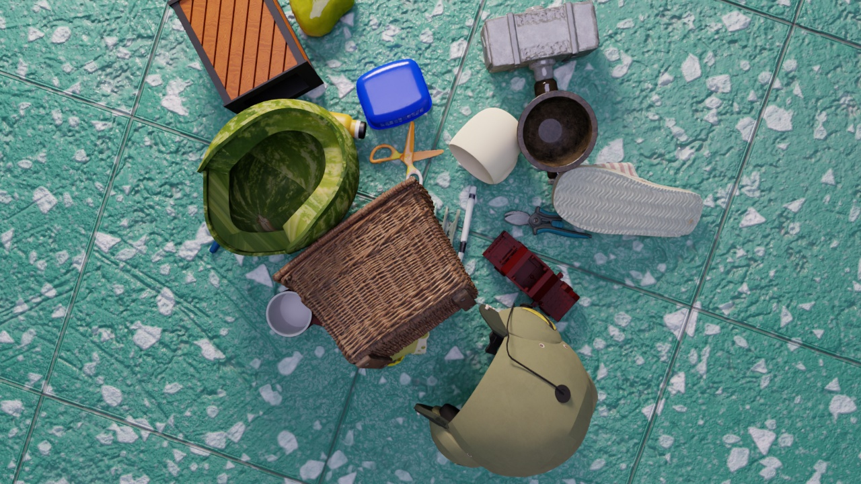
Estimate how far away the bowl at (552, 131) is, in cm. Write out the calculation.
Opposite edges: (556, 89), (556, 173)
Physical size parallel to the image plane ≈ 12.9 cm
Apparent size = 173 - 89 = 84 px
Focal length ≈ 620 px
Depth = focal length × physical size / apparent size = 620 × 12.9 / 84 = 95.2 cm
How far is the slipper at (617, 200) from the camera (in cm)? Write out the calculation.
Opposite edges: (551, 195), (702, 203)
Physical size parallel to the image plane ≈ 24.5 cm
Apparent size = √((702 - 551)² + (203 - 195)²) = 151 px
Depth = focal length × physical size / apparent size = 620 × 24.5 / 151 = 100.6 cm
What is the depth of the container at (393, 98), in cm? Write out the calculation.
Opposite edges: (361, 106), (426, 83)
Physical size parallel to the image plane ≈ 11.2 cm
Apparent size = √((426 - 361)² + (106 - 83)²) = 69 px
Depth = focal length × physical size / apparent size = 620 × 11.2 / 69 = 100.6 cm
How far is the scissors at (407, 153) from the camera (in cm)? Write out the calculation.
Opposite edges: (372, 149), (422, 183)
Physical size parallel to the image plane ≈ 10.1 cm
Apparent size = √((422 - 372)² + (183 - 149)²) = 60 px
Depth = focal length × physical size / apparent size = 620 × 10.1 / 60 = 104.4 cm
